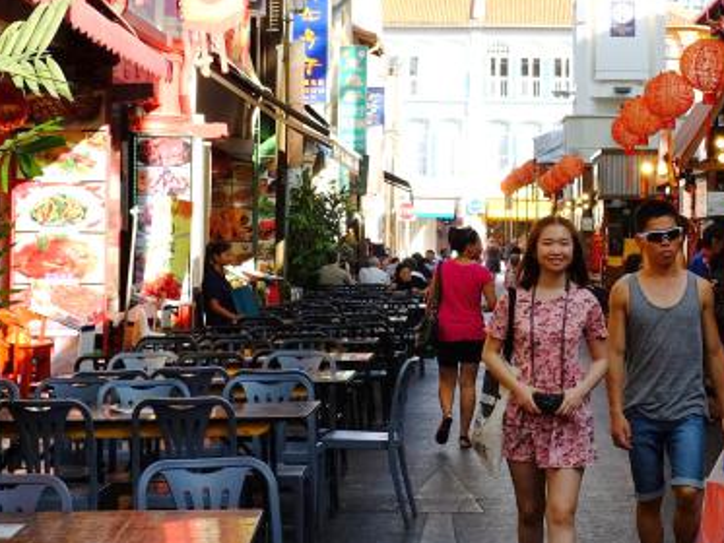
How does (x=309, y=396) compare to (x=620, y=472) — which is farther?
(x=620, y=472)

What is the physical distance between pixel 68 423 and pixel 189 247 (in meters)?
13.9

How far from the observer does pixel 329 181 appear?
4623 cm

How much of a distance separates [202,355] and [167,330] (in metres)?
4.45

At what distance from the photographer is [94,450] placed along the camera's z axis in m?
9.47

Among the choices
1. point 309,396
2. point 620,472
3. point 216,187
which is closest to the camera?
point 309,396

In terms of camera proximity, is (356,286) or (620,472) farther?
(356,286)

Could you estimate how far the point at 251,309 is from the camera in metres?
22.8

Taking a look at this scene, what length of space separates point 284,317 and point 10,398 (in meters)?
11.9

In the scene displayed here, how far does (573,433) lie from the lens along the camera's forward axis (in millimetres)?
8415

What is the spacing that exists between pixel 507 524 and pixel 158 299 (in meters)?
10.2

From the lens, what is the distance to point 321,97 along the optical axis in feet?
147

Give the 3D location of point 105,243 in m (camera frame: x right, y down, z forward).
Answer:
(-2.43, -0.28, 18.62)

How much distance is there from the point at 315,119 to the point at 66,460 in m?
28.2

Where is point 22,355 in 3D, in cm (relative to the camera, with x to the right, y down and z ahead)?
(-291, 72, 1689)

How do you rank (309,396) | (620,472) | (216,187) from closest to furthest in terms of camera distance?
(309,396)
(620,472)
(216,187)

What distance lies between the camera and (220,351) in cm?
1558

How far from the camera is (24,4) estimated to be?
1424cm

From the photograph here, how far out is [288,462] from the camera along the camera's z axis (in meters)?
11.4

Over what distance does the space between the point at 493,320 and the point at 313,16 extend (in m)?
31.3

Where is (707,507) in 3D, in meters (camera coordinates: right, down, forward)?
(1.51, 1.03, 8.43)

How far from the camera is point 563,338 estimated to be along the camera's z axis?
852 centimetres
